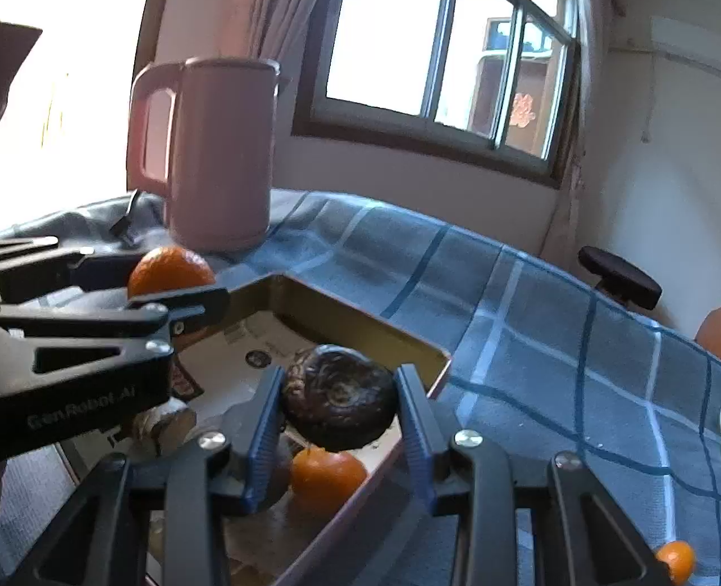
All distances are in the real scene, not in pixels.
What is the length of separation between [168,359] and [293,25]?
1056 millimetres

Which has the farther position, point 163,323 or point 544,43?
point 544,43

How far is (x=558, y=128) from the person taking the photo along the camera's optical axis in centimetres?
182.5

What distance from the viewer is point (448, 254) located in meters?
0.393

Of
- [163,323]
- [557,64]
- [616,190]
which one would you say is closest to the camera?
[163,323]

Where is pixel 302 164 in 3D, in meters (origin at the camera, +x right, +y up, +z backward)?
(-0.201, 0.452, -1.144)

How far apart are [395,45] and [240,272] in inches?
51.65

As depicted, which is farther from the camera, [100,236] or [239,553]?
[100,236]

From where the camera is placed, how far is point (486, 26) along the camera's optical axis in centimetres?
128.1

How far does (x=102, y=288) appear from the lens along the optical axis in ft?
0.439

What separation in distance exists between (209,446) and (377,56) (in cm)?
145.5

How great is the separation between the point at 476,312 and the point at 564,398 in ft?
0.418

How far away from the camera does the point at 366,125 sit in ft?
3.944

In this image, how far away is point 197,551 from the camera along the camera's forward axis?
1.65 inches

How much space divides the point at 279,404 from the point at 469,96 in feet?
5.894

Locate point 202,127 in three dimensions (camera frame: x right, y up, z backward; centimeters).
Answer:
(-17.0, 18.2, -31.8)

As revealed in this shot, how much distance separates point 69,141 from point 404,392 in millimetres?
1242

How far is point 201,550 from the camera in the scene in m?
0.042

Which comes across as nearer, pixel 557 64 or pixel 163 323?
pixel 163 323

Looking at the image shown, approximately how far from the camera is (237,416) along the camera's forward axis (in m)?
0.086

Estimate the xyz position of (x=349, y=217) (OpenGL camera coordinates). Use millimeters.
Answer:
(-14, 97, -437)

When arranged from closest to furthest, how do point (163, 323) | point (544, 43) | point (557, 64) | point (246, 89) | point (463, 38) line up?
1. point (163, 323)
2. point (246, 89)
3. point (463, 38)
4. point (544, 43)
5. point (557, 64)

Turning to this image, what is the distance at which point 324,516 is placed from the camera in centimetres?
13.2
